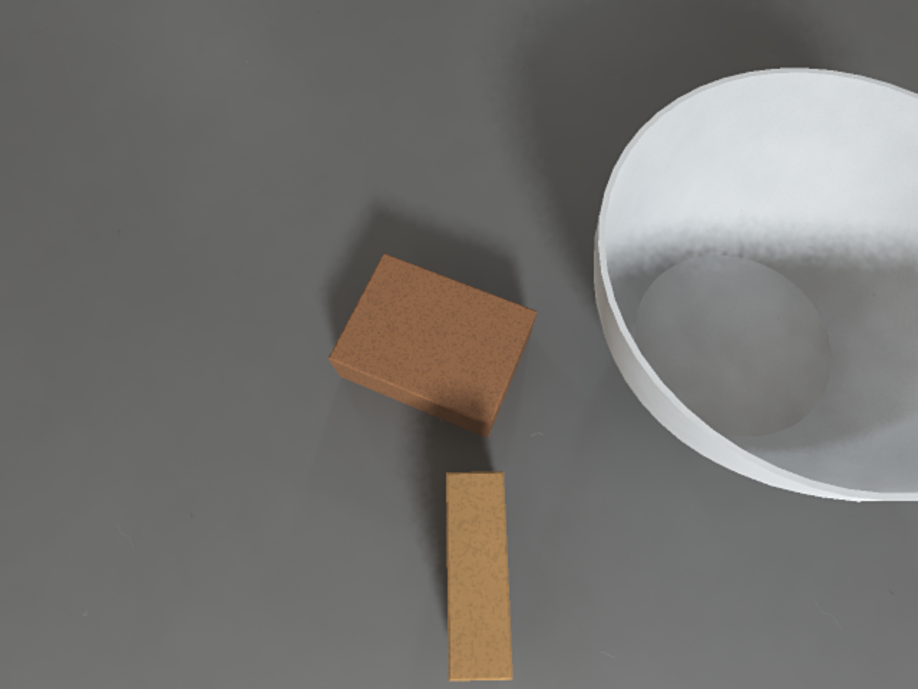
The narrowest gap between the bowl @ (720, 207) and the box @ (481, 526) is 6 centimeters.
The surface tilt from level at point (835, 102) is 83°.
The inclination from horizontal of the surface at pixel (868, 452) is 64°.
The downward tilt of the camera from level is 70°.
